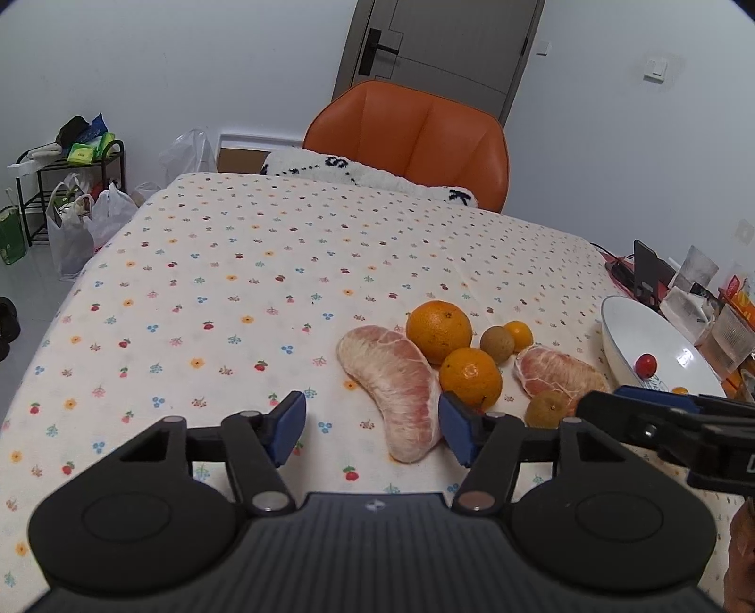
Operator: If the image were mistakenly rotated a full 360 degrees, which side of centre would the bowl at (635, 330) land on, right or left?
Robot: right
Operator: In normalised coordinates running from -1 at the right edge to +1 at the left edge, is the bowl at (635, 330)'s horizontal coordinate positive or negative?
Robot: negative
